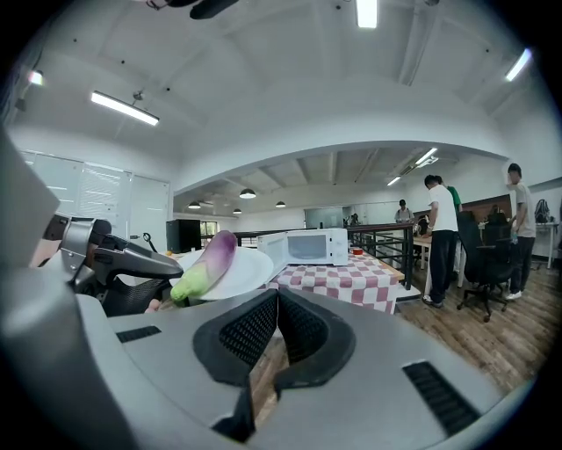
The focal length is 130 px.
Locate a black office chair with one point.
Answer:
(479, 254)

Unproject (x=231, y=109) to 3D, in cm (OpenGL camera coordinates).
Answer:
(-108.6, 246.3, -228.5)

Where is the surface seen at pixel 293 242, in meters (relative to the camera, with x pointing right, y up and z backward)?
(0.095, -0.152, -0.967)

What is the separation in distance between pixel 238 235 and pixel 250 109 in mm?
2452

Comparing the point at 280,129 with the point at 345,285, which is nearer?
the point at 345,285

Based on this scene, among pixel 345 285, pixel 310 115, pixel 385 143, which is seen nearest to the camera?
pixel 345 285

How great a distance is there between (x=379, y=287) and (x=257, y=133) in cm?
258.4

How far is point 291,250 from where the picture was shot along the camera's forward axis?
983 millimetres

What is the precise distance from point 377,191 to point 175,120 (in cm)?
743.7

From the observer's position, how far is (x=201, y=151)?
255.2 centimetres

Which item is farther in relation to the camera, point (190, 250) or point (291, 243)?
point (190, 250)

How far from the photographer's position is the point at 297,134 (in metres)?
1.805

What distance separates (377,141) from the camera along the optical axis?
1.419 metres

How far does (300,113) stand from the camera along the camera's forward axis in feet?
5.895

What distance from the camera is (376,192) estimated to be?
5115 mm

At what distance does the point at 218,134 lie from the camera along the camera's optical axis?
2.396m

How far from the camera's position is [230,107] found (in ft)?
7.486

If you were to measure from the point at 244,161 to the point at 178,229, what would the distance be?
148.2 centimetres
